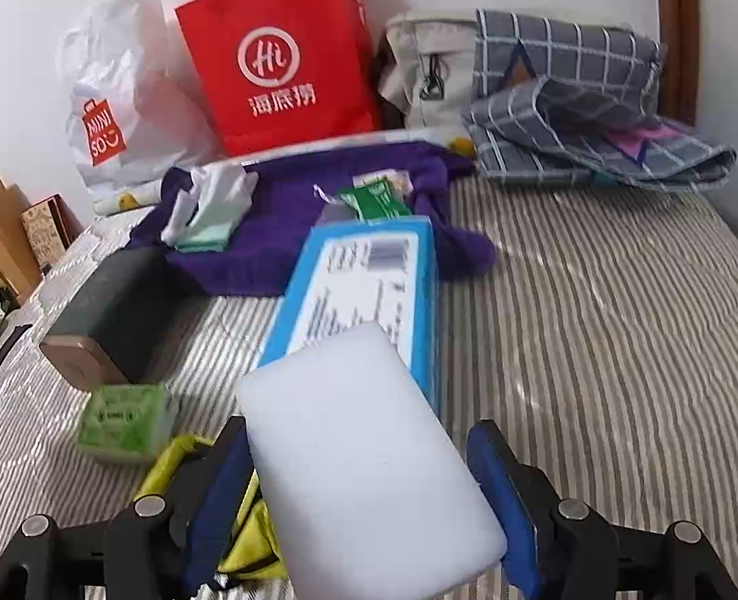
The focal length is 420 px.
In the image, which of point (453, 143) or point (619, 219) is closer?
point (619, 219)

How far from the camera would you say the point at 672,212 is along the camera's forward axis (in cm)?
34.9

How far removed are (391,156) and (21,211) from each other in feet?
3.272

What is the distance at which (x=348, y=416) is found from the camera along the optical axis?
0.353 feet

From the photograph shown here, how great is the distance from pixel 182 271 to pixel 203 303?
0.035 m

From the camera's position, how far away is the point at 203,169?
481 millimetres

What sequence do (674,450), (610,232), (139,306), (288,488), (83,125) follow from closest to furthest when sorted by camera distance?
(288,488) < (674,450) < (139,306) < (610,232) < (83,125)

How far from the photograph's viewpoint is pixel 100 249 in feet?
1.678

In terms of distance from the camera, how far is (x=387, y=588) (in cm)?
7.5

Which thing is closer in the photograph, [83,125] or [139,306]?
[139,306]

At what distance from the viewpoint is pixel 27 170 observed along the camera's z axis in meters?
0.728

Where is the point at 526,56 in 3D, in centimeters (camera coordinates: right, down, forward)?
(18.0, -28.2, 39.5)

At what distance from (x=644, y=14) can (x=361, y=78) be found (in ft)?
1.573

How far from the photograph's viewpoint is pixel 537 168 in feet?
1.213

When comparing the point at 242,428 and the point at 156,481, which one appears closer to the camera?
the point at 242,428

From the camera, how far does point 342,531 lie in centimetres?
8.5

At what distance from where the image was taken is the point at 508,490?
8.4 cm

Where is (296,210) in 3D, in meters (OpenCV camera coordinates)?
(-0.078, -0.097, 0.439)

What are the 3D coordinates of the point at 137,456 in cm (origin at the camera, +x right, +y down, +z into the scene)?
(-15.2, 10.1, 22.8)

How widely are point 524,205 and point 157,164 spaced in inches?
19.99

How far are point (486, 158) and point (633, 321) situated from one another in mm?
214

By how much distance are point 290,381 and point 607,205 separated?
38.7cm

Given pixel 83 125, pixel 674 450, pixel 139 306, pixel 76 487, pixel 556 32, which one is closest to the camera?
pixel 674 450
